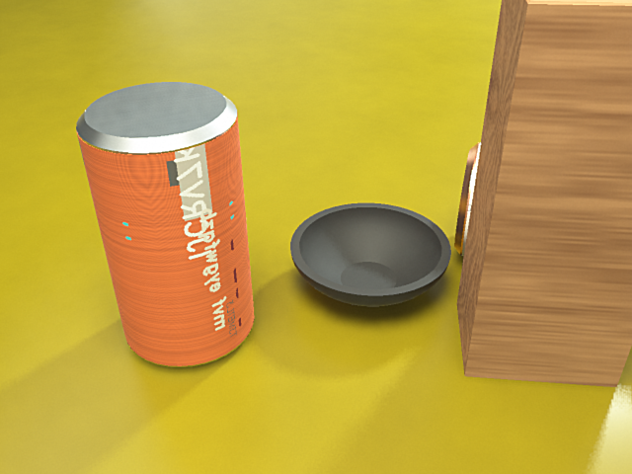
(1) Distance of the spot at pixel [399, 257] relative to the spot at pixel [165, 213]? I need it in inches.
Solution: 6.3 inches
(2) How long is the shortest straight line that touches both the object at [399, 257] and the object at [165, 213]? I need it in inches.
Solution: 1.0 inches
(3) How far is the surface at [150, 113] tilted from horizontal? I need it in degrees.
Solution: 0 degrees
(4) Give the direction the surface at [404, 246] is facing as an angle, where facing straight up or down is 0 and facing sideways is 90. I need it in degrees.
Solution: 39 degrees
